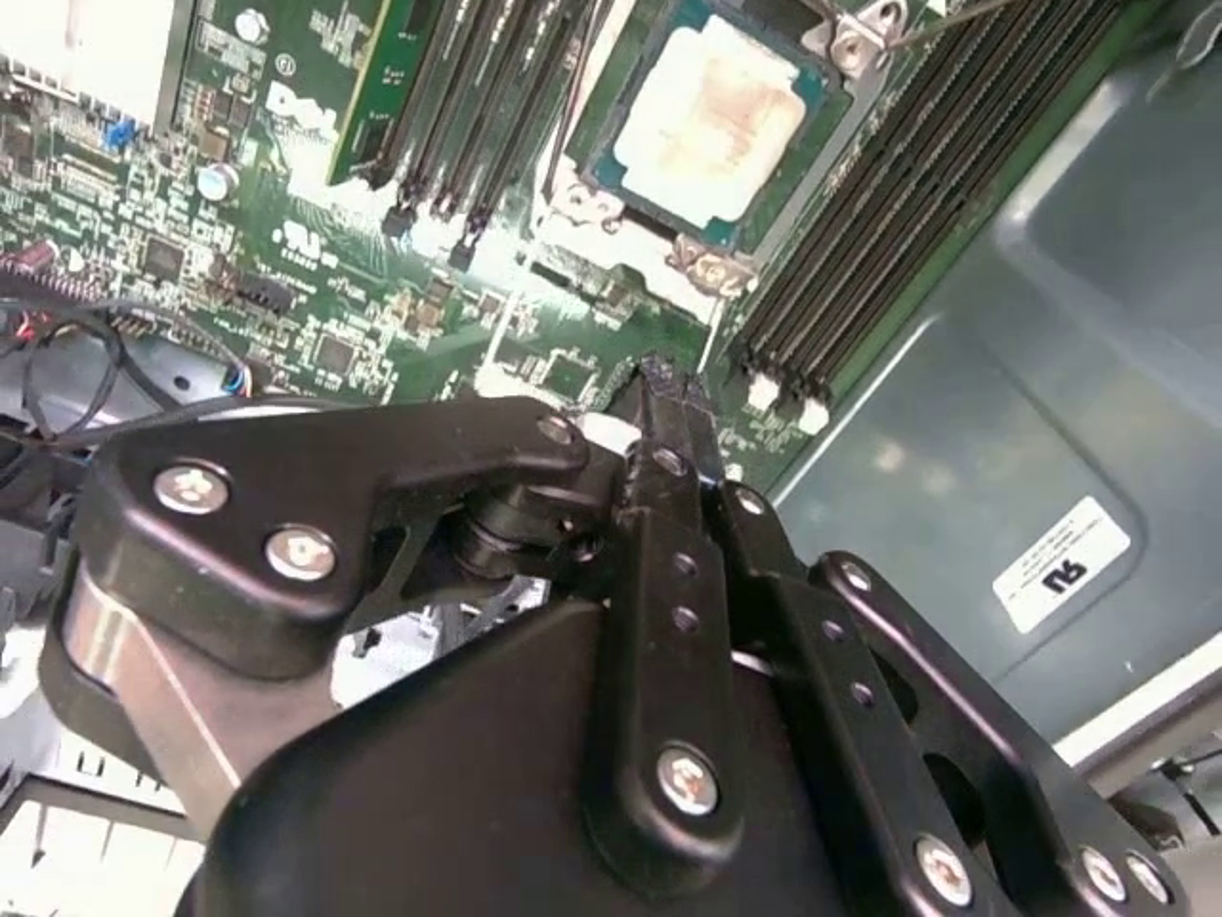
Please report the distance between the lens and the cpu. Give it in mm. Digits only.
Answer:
206
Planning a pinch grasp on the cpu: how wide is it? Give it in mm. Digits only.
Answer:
44
